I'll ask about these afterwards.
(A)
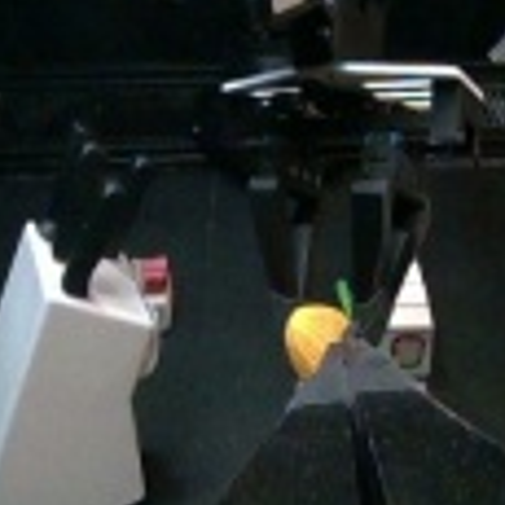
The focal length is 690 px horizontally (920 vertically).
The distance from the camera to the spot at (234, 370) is 52 cm.
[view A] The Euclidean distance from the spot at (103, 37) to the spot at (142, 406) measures 46 cm.
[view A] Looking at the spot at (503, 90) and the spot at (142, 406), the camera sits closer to the spot at (142, 406).
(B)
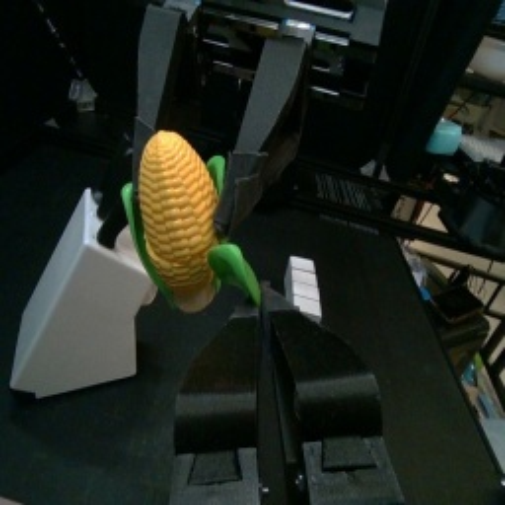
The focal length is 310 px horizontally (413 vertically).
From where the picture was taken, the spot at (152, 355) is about 34 cm away.
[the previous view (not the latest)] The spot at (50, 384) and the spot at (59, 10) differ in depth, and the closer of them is the spot at (50, 384).
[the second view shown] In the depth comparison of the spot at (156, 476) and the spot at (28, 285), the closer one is the spot at (156, 476).
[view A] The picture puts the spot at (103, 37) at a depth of 85 cm.
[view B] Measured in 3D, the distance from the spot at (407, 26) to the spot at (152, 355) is 67 cm.
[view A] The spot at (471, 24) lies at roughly 85 cm from the camera.
